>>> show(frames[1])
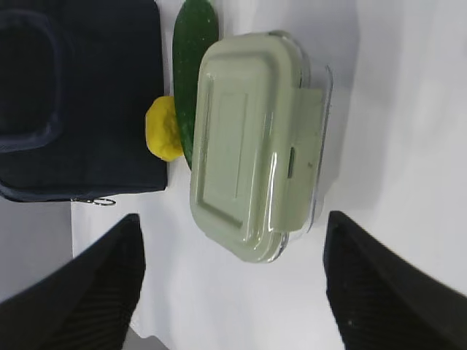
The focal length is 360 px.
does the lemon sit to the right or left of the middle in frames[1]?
Left
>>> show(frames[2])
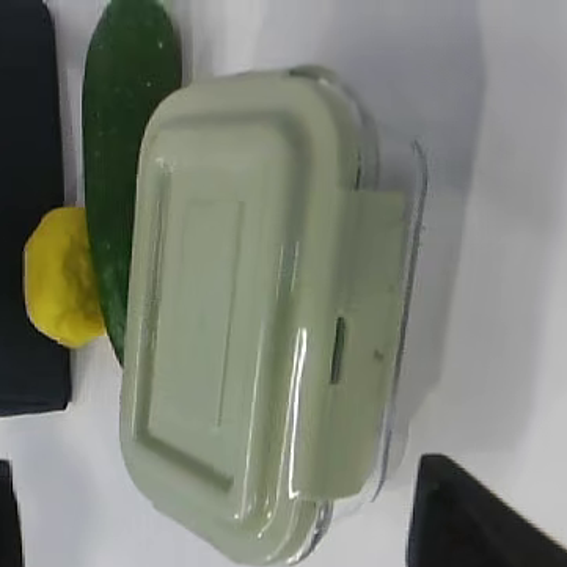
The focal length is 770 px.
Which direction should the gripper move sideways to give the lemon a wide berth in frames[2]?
Right
